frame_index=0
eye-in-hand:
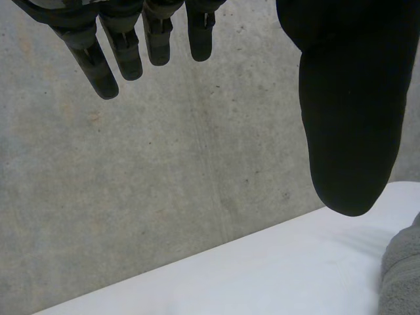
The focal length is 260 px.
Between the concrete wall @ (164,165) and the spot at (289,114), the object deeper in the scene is the spot at (289,114).
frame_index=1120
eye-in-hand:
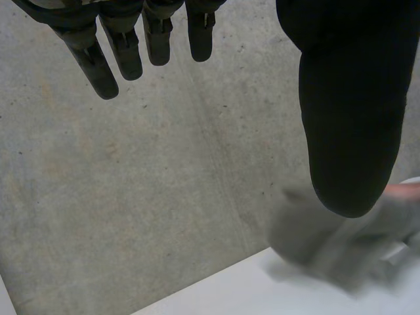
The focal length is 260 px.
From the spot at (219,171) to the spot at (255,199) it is 5.4 inches.
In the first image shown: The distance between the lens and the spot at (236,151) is 28.5 inches.
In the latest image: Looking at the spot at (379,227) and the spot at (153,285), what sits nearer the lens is the spot at (379,227).
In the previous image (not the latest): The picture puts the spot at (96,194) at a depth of 24.4 inches.
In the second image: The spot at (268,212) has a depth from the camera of 29.6 inches.
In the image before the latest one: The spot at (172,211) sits 26.6 inches from the camera.
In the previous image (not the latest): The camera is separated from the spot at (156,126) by 25.9 inches.
